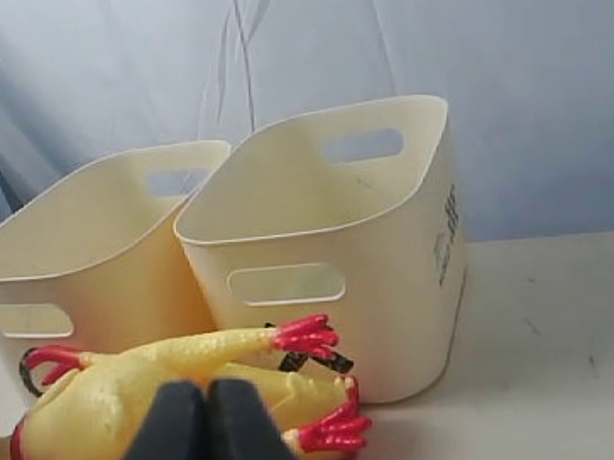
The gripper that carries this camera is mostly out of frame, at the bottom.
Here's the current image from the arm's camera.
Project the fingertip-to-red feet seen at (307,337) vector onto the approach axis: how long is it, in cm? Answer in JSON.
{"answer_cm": 30}
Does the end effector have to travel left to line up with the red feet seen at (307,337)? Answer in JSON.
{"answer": false}
